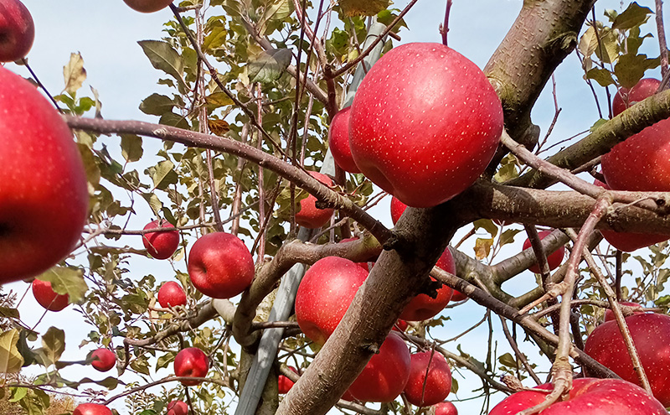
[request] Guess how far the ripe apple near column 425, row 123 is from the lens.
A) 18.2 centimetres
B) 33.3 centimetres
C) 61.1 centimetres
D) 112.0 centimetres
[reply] B) 33.3 centimetres
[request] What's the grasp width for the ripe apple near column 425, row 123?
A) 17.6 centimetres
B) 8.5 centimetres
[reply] B) 8.5 centimetres
